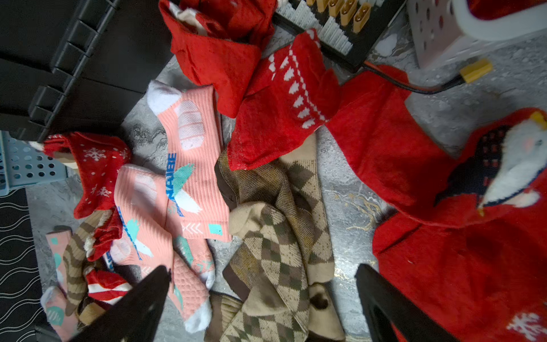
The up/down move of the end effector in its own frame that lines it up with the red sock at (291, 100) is 5.8 cm up.
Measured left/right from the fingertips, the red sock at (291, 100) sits 2.5 cm to the right.
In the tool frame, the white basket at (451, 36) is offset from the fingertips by 11.2 cm to the right, 10.3 cm up and 7.7 cm forward.
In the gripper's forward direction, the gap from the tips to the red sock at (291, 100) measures 14.6 cm.
